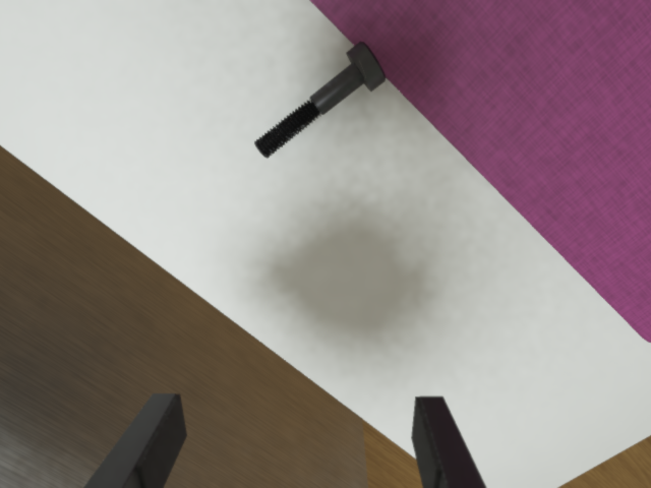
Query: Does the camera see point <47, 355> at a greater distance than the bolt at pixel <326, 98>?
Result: yes
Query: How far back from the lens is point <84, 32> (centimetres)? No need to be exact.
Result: 20 cm
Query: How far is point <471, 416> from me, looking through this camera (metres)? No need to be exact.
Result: 0.29 m
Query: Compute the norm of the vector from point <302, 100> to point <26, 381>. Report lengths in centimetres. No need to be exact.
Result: 31 cm
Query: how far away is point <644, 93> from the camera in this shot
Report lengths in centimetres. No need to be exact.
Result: 20 cm
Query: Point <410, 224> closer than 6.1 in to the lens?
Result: no
